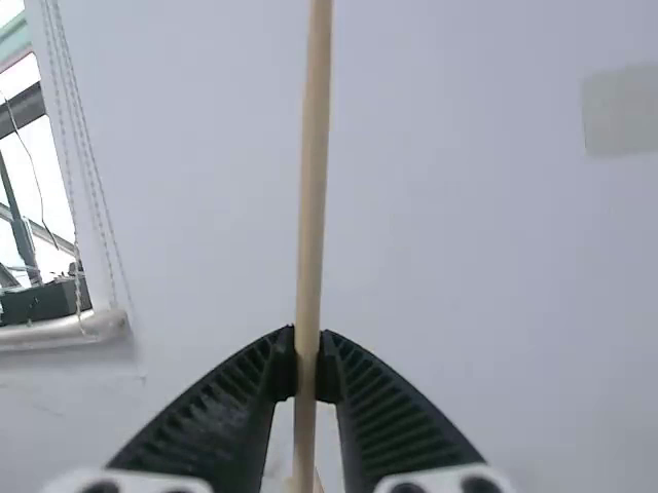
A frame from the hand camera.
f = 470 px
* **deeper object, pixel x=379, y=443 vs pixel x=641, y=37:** pixel x=641, y=37
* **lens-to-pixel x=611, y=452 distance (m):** 0.34
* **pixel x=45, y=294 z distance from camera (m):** 0.62
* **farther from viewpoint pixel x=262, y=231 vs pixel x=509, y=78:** pixel x=262, y=231
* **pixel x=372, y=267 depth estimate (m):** 0.41
